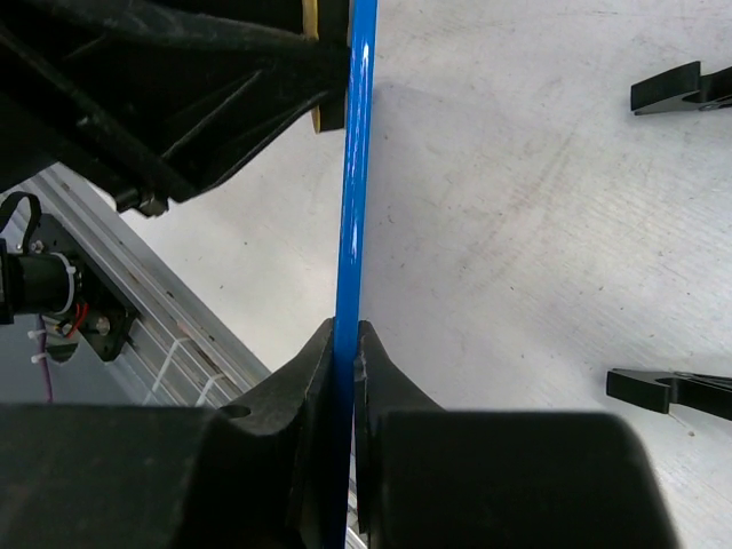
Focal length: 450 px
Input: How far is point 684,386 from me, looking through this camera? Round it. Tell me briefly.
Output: Somewhere near 8 in.
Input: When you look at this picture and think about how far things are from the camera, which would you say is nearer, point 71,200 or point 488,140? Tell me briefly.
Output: Point 488,140, I think.
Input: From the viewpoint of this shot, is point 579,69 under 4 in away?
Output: nope
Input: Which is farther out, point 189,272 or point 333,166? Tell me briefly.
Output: Point 189,272 is further away.
